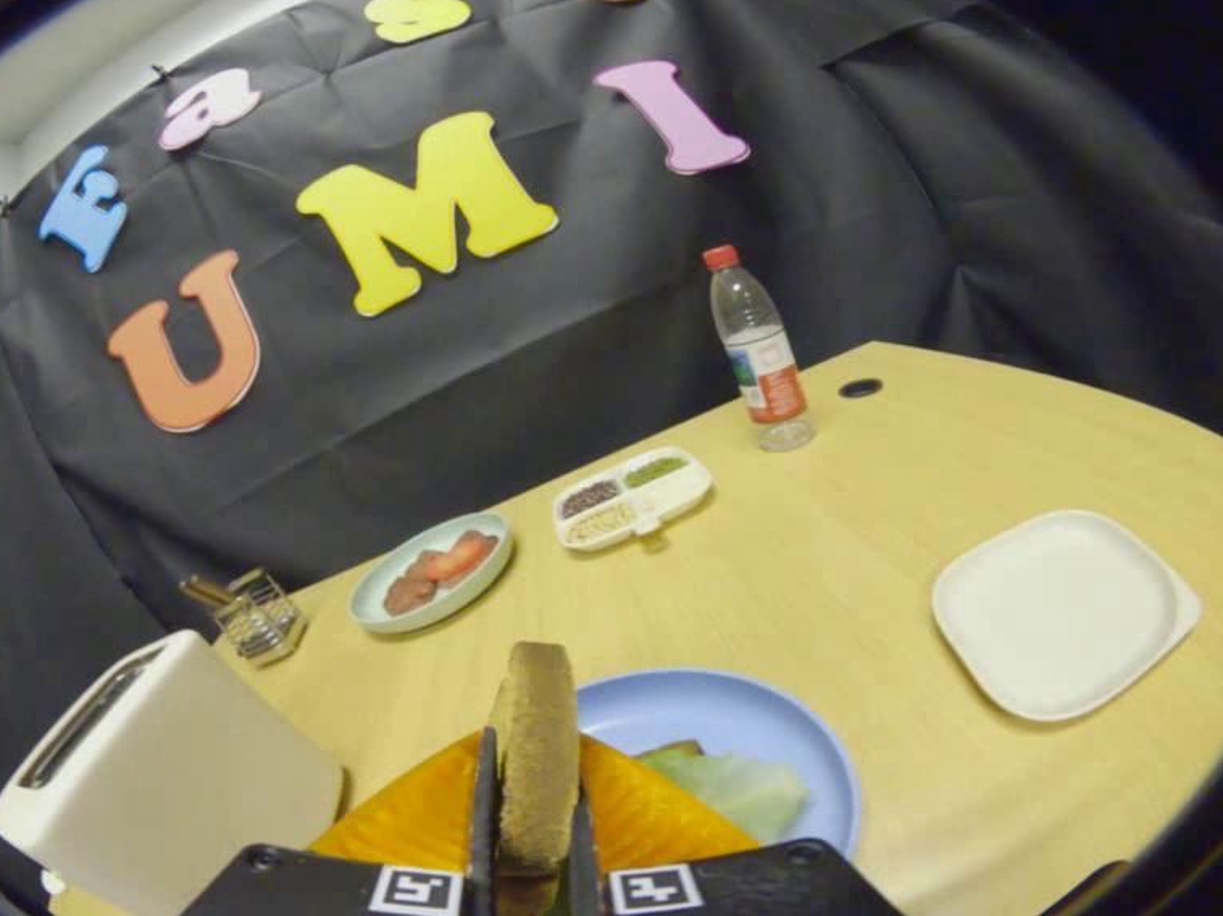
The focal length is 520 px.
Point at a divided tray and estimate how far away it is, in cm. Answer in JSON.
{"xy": [633, 497], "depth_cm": 52.3}
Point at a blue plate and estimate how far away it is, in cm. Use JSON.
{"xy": [768, 718], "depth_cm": 20.1}
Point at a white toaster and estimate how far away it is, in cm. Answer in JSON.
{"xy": [163, 774], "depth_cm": 15.8}
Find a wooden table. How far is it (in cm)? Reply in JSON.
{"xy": [865, 589], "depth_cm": 27.3}
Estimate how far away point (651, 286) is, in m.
0.750
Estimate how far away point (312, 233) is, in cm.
69.6
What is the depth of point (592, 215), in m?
0.708
